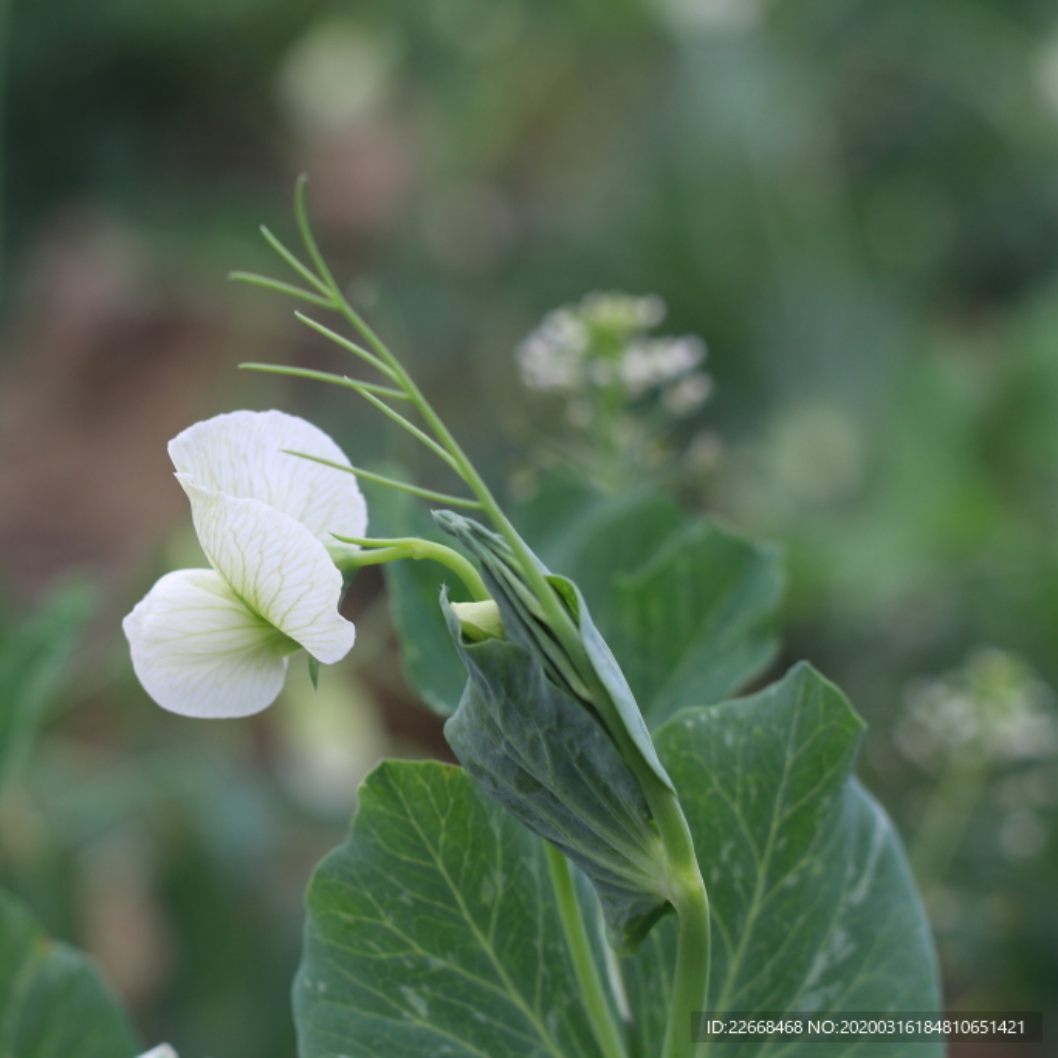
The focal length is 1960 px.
the white petal seen at (x=271, y=470) observed depth ... 19.0 cm
pixel (x=688, y=662) depth estimate ... 23.6 cm
nearer of the green stem seen at (x=419, y=552) and the small green leaflet seen at (x=625, y=587) ... The green stem
the white flower seen at (x=250, y=567) camera distance ... 18.4 cm
lens-to-pixel (x=577, y=745) distance ... 17.4 cm
pixel (x=810, y=736) camera distance ... 20.0 cm
pixel (x=800, y=831) camera range ... 20.4 cm
the green stem seen at (x=419, y=552) / the white flower seen at (x=250, y=567) distance ... 1.7 cm
